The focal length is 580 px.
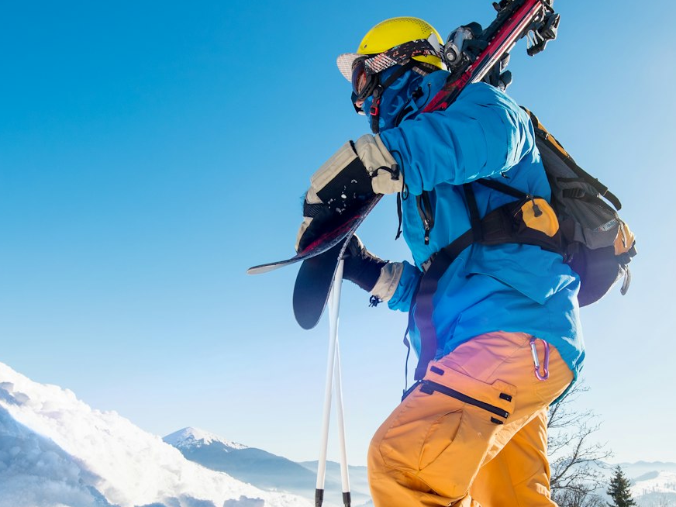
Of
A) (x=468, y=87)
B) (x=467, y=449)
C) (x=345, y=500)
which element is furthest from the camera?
(x=345, y=500)

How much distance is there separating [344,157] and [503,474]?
4.59ft

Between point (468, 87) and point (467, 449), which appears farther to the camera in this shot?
point (468, 87)

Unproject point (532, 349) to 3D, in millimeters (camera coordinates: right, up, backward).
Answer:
(722, -347, -2030)

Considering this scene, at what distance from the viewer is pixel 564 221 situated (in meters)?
2.40

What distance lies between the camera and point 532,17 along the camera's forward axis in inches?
132

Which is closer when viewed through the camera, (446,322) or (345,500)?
(446,322)

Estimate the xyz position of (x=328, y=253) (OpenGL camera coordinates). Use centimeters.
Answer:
(-2, -1, -291)

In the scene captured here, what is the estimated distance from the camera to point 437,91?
279 cm

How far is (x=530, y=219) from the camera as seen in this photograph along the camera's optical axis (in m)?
2.26

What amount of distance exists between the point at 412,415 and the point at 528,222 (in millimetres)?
896

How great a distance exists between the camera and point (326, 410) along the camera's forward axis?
270 centimetres

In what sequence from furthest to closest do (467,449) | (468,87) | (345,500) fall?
1. (345,500)
2. (468,87)
3. (467,449)

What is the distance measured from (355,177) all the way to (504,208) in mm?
636

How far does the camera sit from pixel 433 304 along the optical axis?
2387 millimetres

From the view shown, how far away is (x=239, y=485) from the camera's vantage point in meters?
3.56

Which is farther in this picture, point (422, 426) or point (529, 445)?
point (529, 445)

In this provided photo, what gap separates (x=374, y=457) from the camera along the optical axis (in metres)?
1.97

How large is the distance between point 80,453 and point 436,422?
5.67 ft

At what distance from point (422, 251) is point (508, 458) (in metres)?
0.95

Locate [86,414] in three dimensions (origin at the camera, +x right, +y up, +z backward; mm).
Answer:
(-1395, -929, -3422)

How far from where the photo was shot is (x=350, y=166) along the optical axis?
2093 mm

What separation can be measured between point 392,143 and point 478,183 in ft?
1.71
